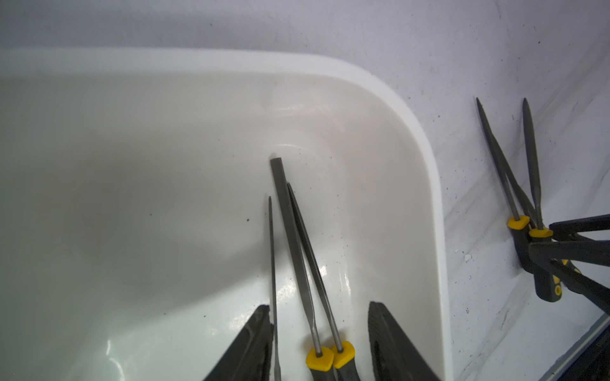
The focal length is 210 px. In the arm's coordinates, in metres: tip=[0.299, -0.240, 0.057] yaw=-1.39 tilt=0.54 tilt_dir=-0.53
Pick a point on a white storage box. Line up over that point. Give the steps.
White storage box: pixel (429, 184)
Spot straight below the gripper: (288, 272)
Gap right in the image ≈ 0.042 m
Gap up in the image ≈ 0.053 m
Image right, in the arm's axes = (cos(yaw), sin(yaw)) = (cos(-1.39), sin(-1.39)) = (0.180, -0.984)
Image up, in the arm's axes = (-sin(yaw), cos(yaw)) = (0.984, 0.180)
Move = gap right × image right + gap up × image up = 0.042 × (0.180, -0.984) + 0.053 × (0.984, 0.180) = (0.060, -0.032) m
New position = tip + move = (0.299, -0.240) + (0.060, -0.032) = (0.359, -0.272) m
Length of the move = √(0.060² + (-0.032)²) = 0.068 m
Lined up before moving (within 0.02 m)? 0.068 ≥ 0.02, so no
